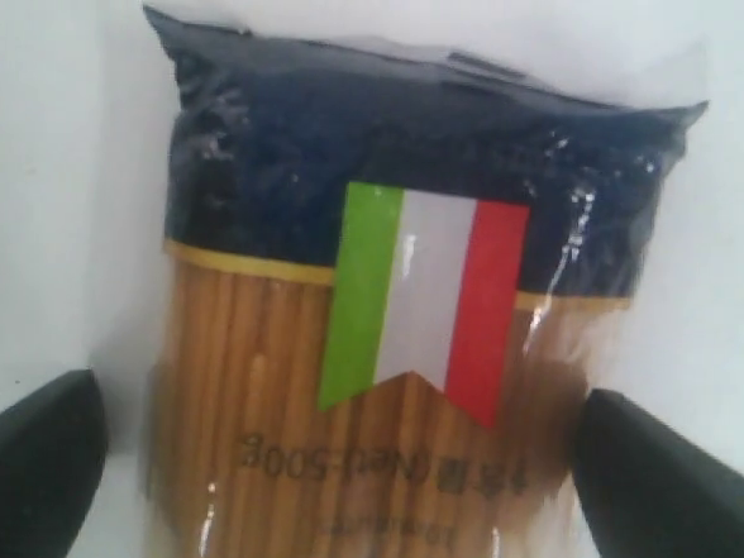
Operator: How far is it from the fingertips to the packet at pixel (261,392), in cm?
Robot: approx. 3.0 cm
